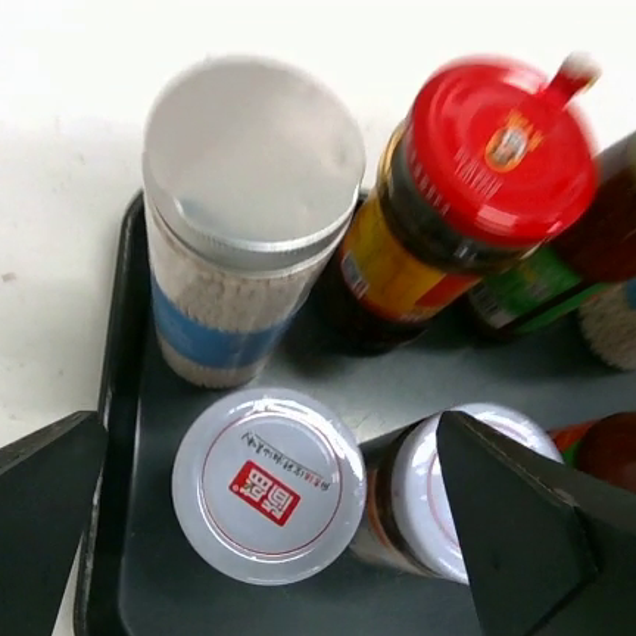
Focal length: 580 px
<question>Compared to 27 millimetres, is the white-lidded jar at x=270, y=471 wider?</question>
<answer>Yes</answer>
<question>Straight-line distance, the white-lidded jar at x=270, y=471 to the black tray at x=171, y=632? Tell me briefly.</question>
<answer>Around 117 millimetres, point to point.</answer>
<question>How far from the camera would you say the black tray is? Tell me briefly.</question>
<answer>I'd estimate 248 millimetres.</answer>
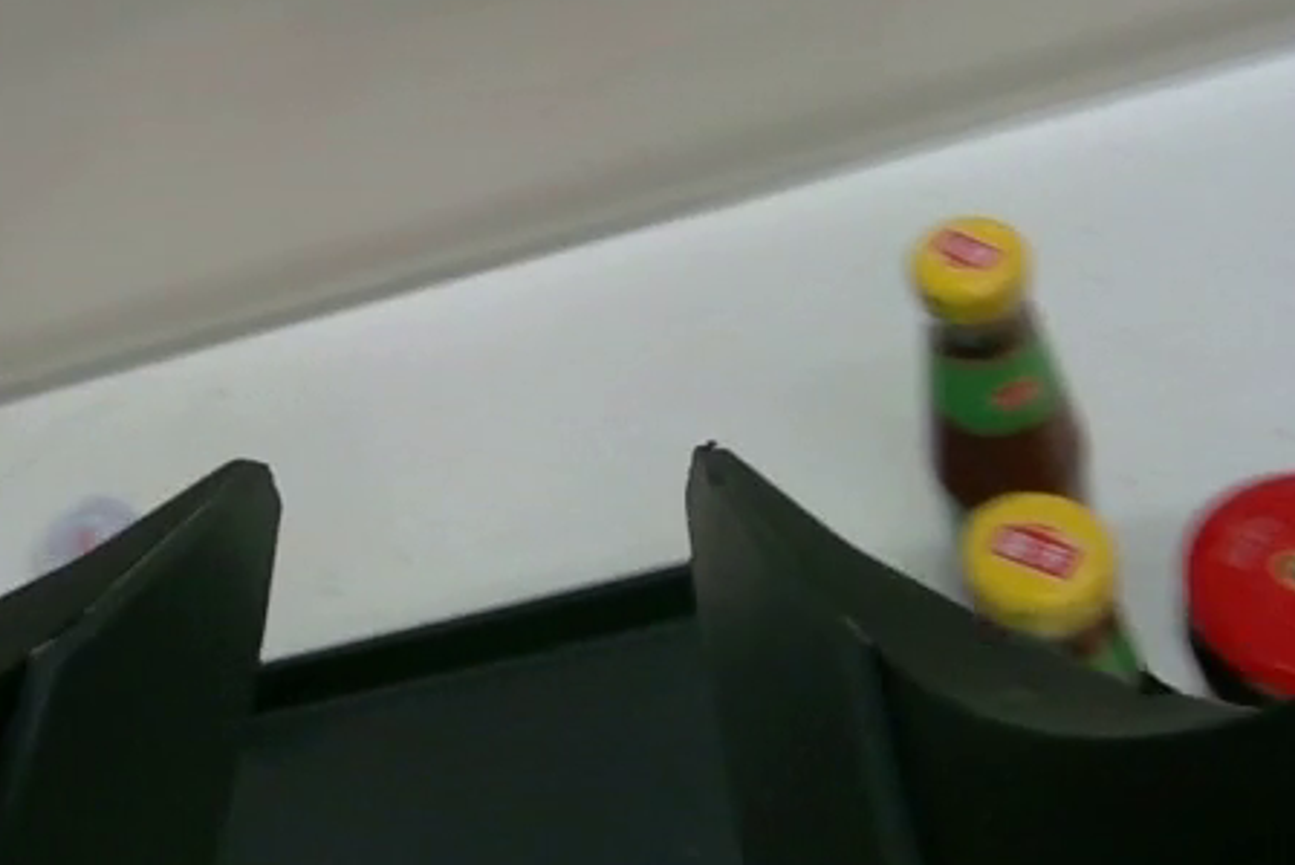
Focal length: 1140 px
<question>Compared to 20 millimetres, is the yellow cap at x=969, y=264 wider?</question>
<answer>Yes</answer>
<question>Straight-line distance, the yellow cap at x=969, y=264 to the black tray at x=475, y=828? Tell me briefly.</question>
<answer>Around 314 millimetres, point to point.</answer>
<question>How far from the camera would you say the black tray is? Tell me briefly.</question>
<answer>I'd estimate 481 millimetres.</answer>
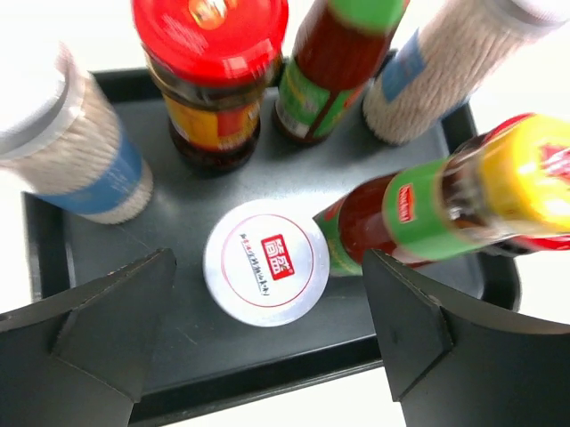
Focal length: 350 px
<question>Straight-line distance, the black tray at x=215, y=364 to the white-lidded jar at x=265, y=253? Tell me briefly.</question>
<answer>Around 122 millimetres, point to point.</answer>
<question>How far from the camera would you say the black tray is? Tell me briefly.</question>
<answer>I'd estimate 244 millimetres.</answer>
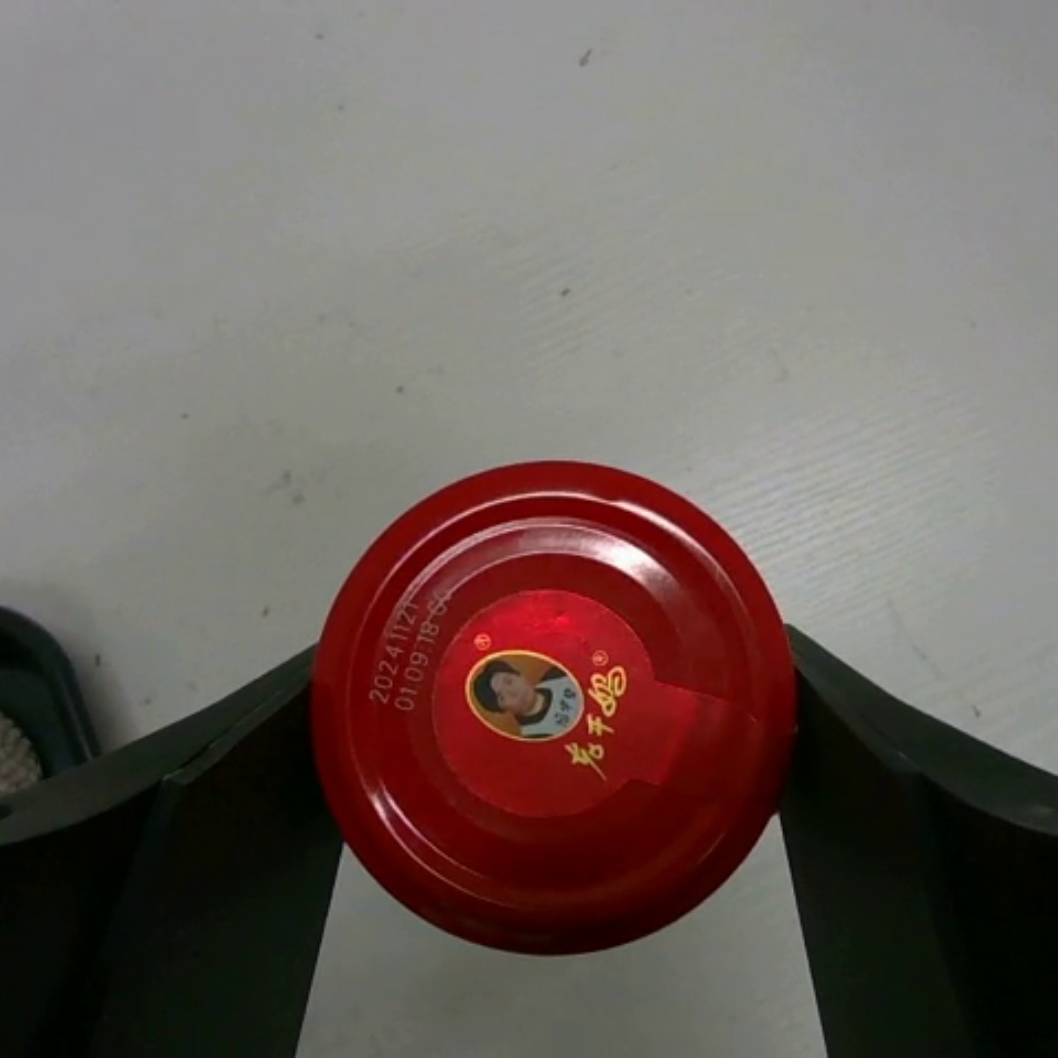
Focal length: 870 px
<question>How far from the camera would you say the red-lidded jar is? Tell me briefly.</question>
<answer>I'd estimate 110 millimetres.</answer>
